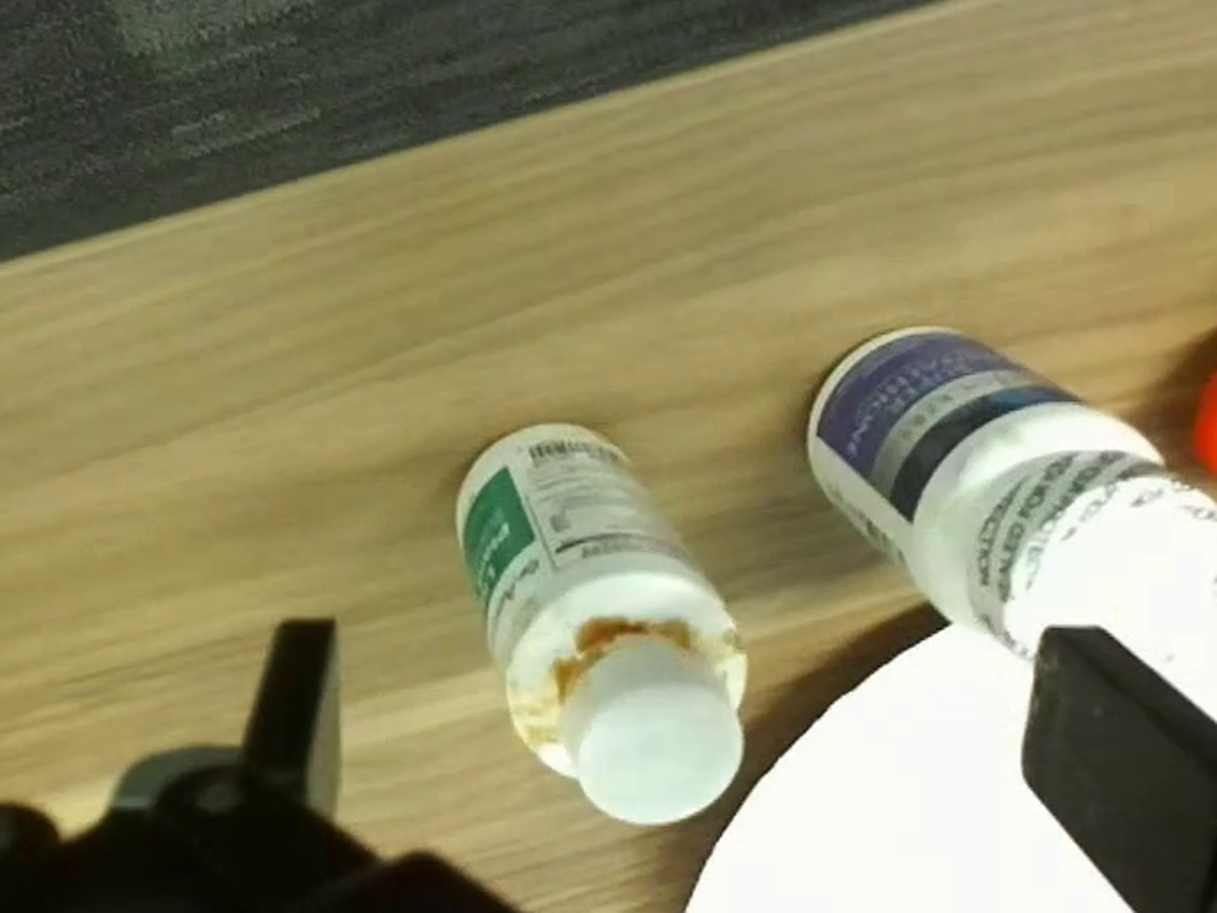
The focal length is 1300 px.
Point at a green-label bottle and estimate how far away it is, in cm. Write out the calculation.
Position in the image: (589, 606)
Opposite edges: (493, 661), (713, 587)
Span in pixels = √((713 - 493)² + (661 - 587)²) = 232 px
Actual span ≈ 3.9 cm
Distance from the camera = focal length × actual span / span in pixels = 1300 × 3.9 / 232 = 21.9 cm
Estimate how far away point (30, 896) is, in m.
0.100
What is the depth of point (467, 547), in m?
0.267
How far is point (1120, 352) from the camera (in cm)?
28.8
